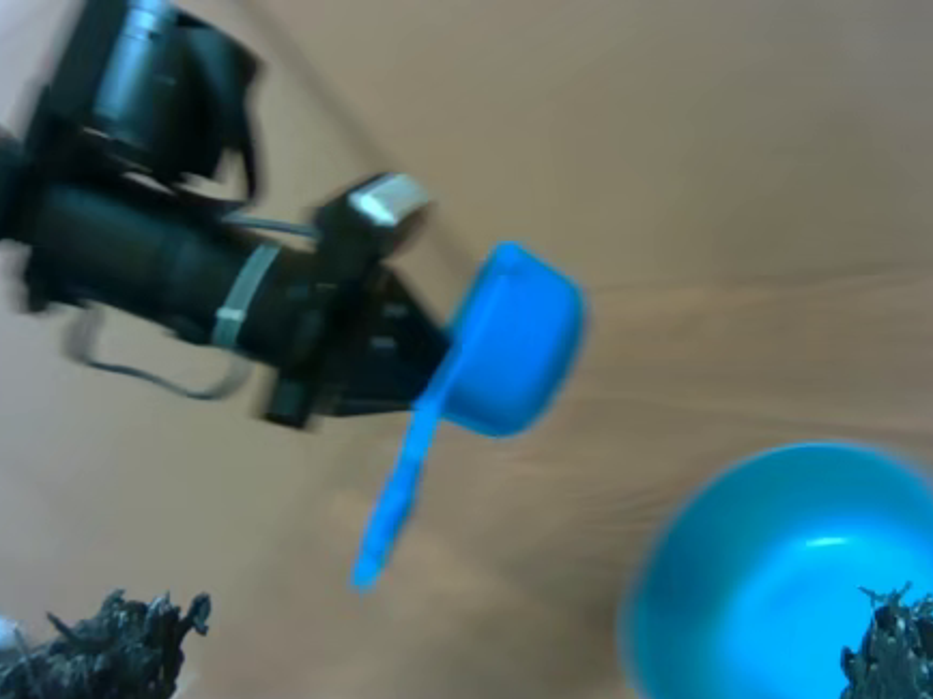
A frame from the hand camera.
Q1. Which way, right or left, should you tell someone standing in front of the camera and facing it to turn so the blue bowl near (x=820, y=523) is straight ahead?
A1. left

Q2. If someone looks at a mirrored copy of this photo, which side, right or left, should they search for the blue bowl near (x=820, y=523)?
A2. left

